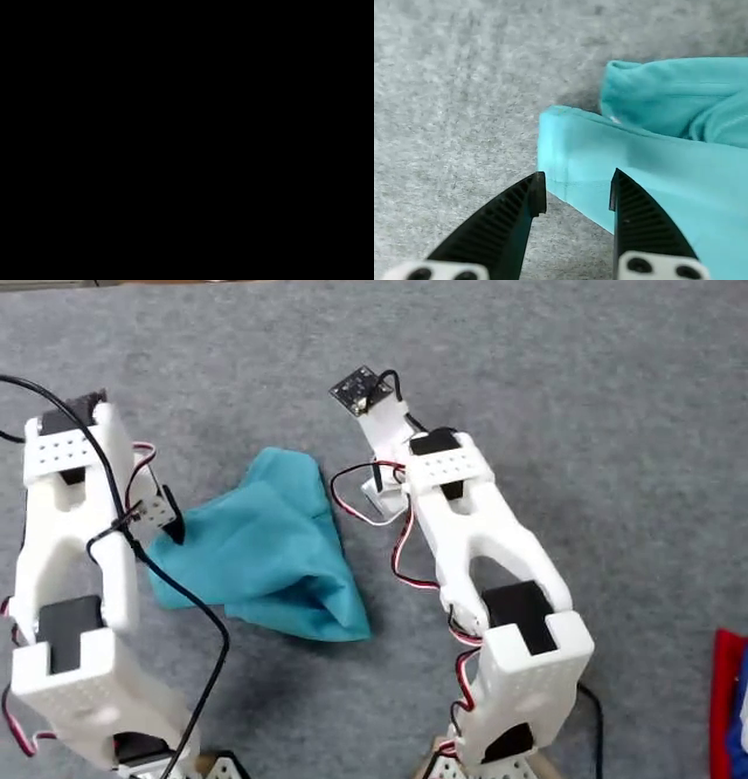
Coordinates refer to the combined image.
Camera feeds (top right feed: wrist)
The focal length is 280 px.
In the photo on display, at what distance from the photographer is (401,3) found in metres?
0.12

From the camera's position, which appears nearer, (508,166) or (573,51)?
(573,51)

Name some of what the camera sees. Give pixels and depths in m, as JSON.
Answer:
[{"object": "teal shirt", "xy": [661, 168], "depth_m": 0.151}]

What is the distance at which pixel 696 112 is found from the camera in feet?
0.46

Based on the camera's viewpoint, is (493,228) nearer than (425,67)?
Yes

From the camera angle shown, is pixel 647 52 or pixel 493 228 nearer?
pixel 493 228

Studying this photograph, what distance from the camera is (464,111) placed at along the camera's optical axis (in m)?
0.15

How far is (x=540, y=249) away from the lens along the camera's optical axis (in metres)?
0.22

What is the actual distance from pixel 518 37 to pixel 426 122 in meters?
0.07

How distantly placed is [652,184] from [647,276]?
0.290ft

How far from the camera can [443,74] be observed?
139 mm

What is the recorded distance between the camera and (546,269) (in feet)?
0.76

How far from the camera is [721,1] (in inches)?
4.91

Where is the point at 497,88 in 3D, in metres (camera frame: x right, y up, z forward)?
(-0.033, 0.026, 0.143)

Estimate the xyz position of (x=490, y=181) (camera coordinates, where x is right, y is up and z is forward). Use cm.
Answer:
(-4.5, -2.6, 17.8)

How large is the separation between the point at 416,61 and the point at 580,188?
10.9 cm

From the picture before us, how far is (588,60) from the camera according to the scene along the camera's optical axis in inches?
5.32

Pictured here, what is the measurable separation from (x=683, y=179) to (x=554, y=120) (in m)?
0.08
